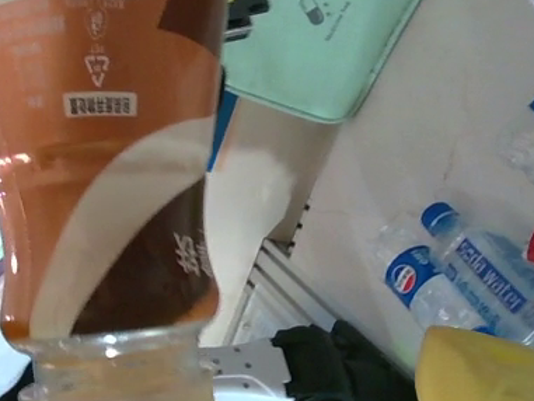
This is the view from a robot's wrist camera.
Left or right: where is the Pocari Sweat bottle at 519,299 relative to the jaws? right
